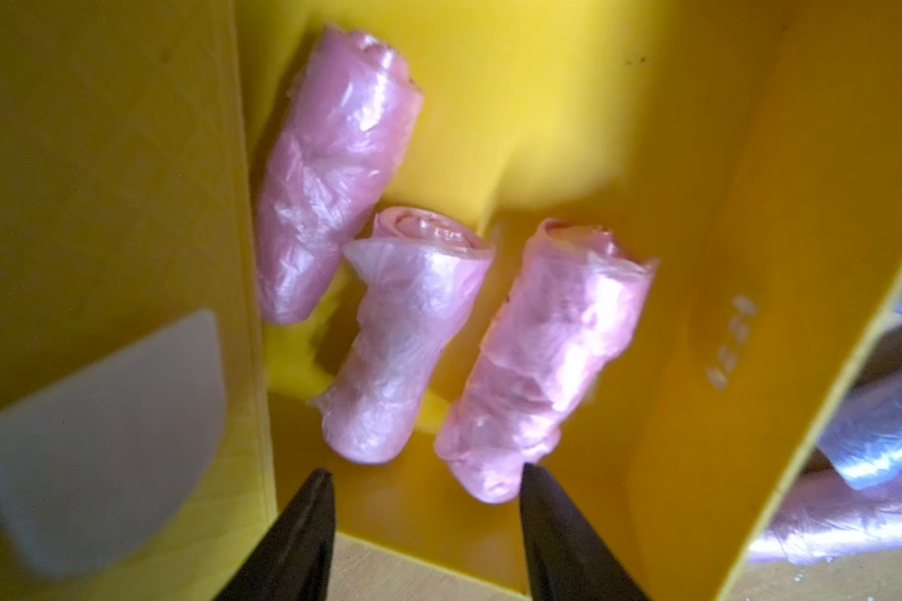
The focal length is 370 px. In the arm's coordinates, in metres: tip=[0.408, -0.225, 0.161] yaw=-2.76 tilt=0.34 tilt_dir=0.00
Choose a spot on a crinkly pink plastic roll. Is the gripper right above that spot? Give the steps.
Crinkly pink plastic roll: at (832, 520)
Going straight down, the gripper lands at: (470, 352)
Error right in the image ≈ 0.180 m
Error up in the image ≈ -0.099 m
Image right, in the arm's axes = (cos(yaw), sin(yaw)) = (cos(-2.76), sin(-2.76)) = (-0.928, -0.372)
Image up, in the arm's axes = (-sin(yaw), cos(yaw)) = (0.372, -0.928)
Move = error right * image right + error up * image up = 0.180 * (-0.928, -0.372) + (-0.099) * (0.372, -0.928) = (-0.204, 0.025) m
New position = tip + move = (0.408, -0.225) + (-0.204, 0.025) = (0.204, -0.200) m
Length of the move = sqrt((-0.204)^2 + 0.025^2) = 0.206 m
Lined up (within 0.02 m)? 0.206 >= 0.02, so no
